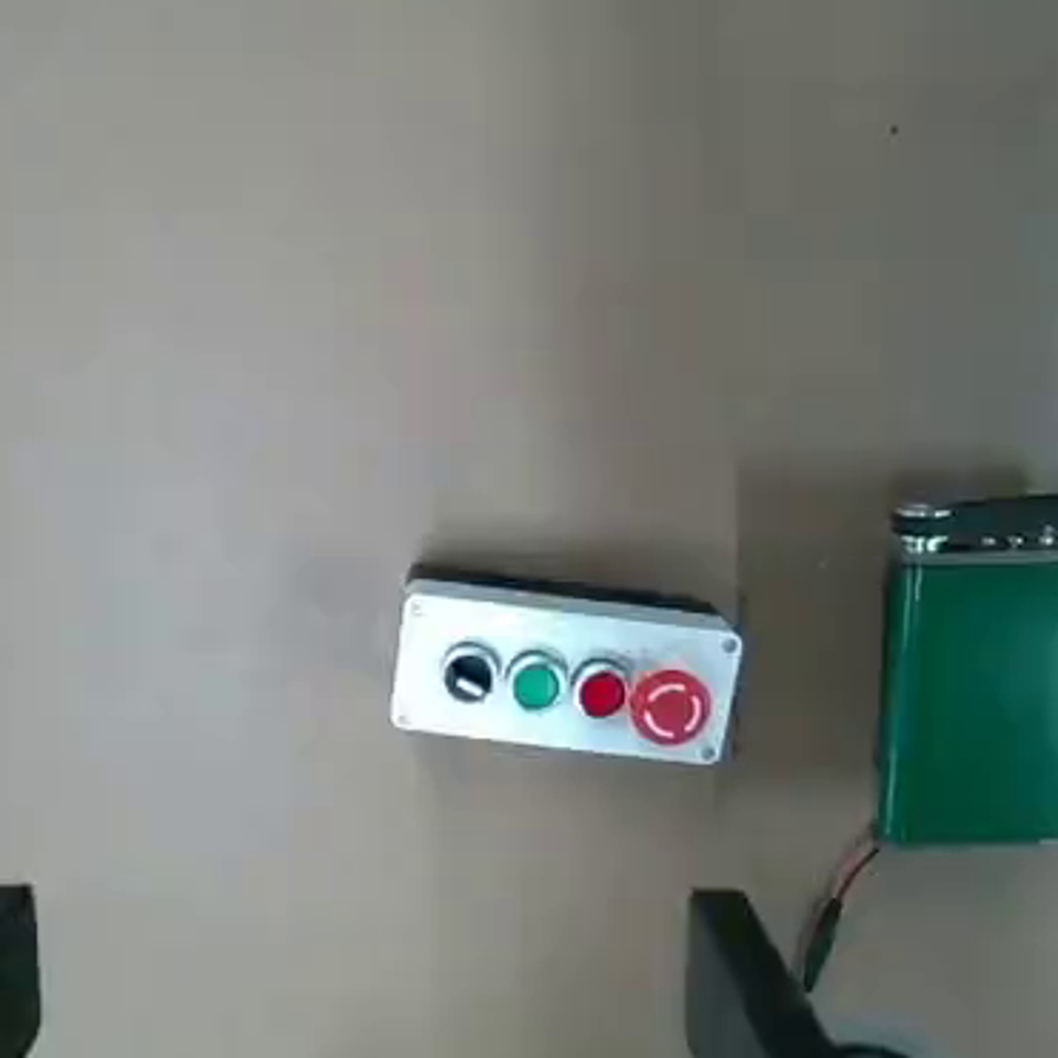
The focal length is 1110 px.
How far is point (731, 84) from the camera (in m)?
0.561
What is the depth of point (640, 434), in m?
0.599
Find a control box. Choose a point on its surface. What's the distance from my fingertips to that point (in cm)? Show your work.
Where the fingertips would meet: pixel (371, 908), depth ≈ 15.6 cm
Control box: pixel (543, 663), depth ≈ 54.8 cm
Forward = object depth − fingertip depth = 54.8 − 15.6 = 39.2 cm
Right of the fingertips ≈ 6.4 cm
Down from the fingertips ≈ 0.6 cm
Total distance = √(forward² + right² + down²) = √(39.2² + 6.4² + 0.6²) = 39.7 cm
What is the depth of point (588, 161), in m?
0.569
